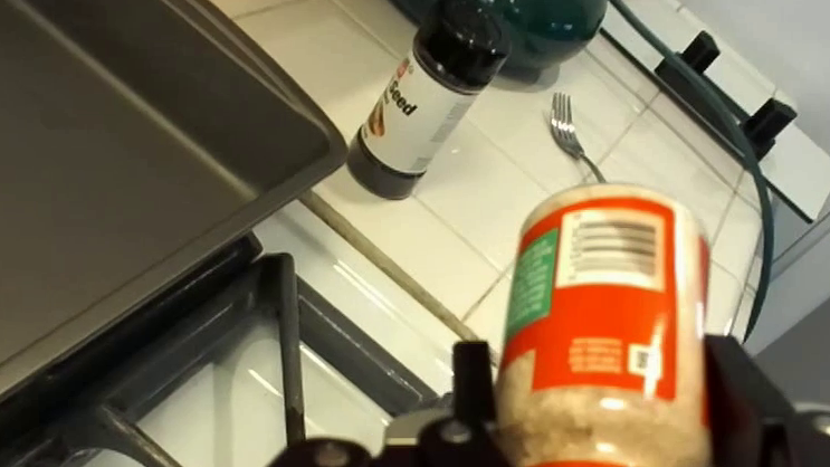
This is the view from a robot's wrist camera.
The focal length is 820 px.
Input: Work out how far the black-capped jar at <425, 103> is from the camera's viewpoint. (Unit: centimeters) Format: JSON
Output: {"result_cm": 42.0}
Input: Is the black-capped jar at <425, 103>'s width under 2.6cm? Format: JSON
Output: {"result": false}
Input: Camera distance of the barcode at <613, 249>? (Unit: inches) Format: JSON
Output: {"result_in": 6.2}
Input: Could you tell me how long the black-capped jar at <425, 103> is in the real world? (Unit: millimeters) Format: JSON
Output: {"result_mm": 116}
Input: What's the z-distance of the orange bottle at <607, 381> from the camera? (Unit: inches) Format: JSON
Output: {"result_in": 5.5}
